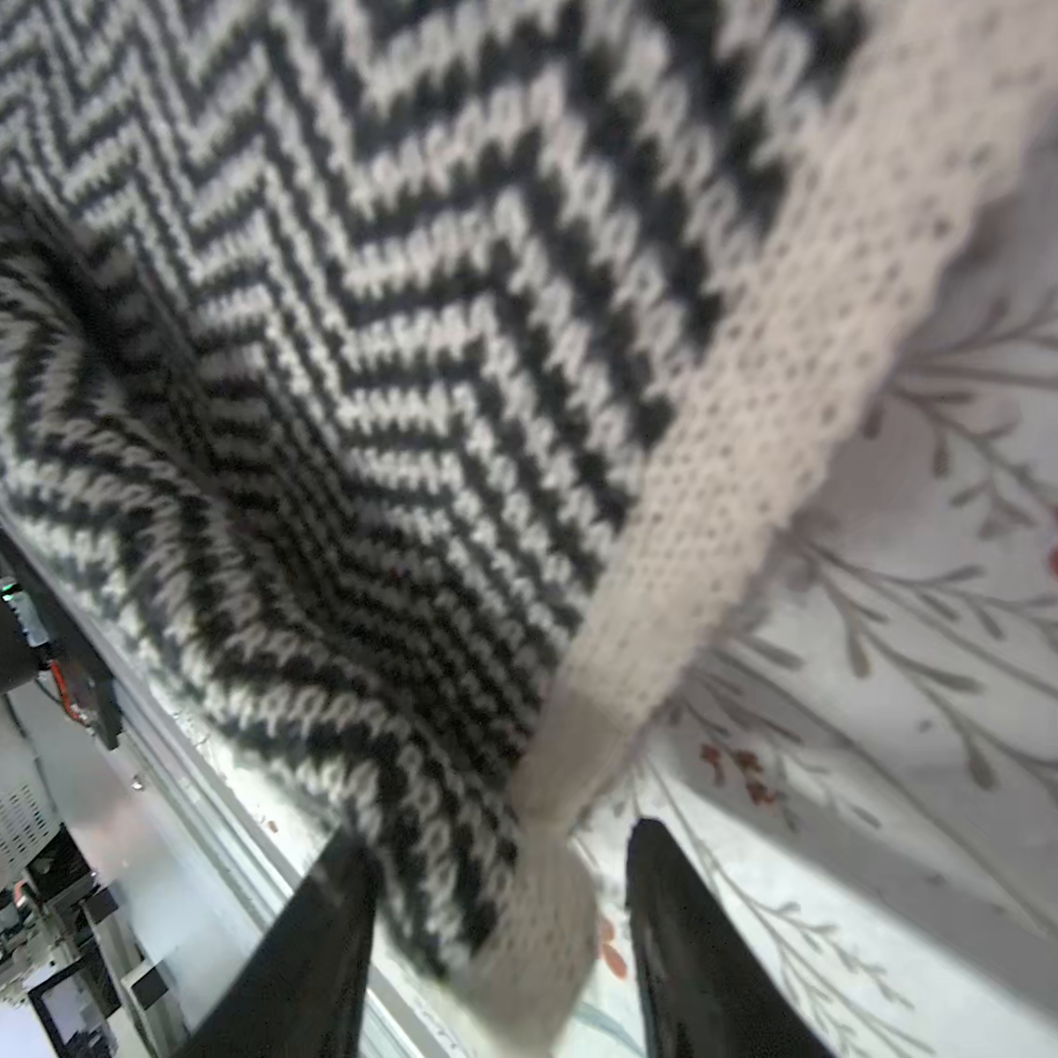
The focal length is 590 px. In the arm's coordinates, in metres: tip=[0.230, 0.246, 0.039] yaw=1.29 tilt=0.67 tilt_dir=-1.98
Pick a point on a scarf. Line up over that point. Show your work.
Scarf: at (349, 319)
Going straight down, the gripper lands at: (507, 856)
Gap right in the image ≈ -0.028 m
Gap up in the image ≈ 0.075 m
Image right, in the arm's axes = (cos(yaw), sin(yaw)) = (cos(1.29), sin(1.29)) = (0.277, 0.961)
Image up, in the arm's axes = (-sin(yaw), cos(yaw)) = (-0.961, 0.277)
Move = gap right × image right + gap up × image up = -0.028 × (0.277, 0.961) + 0.075 × (-0.961, 0.277) = (-0.080, -0.006) m
New position = tip + move = (0.230, 0.246) + (-0.080, -0.006) = (0.150, 0.240) m
Distance to move = √((-0.080)² + (-0.006)²) = 0.080 m
Lined up to begin with (within 0.02 m)? 0.080 ≥ 0.02, so no
